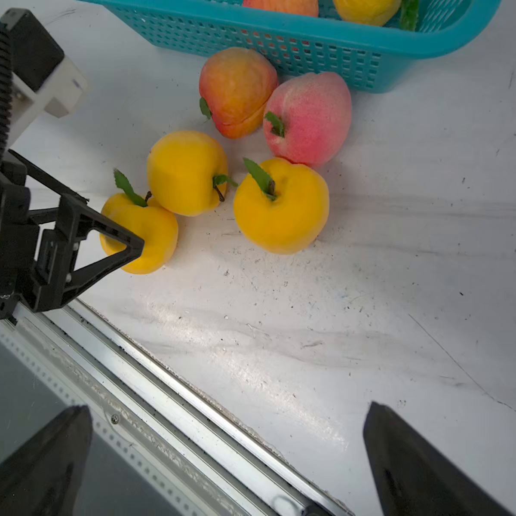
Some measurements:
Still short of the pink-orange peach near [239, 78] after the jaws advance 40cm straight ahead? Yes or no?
no

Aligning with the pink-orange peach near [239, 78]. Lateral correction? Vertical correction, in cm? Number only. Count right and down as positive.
[+0.8, -10.6]

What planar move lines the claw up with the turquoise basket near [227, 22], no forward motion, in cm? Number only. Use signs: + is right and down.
[-0.2, -13.7]

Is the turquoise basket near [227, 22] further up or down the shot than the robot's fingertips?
up

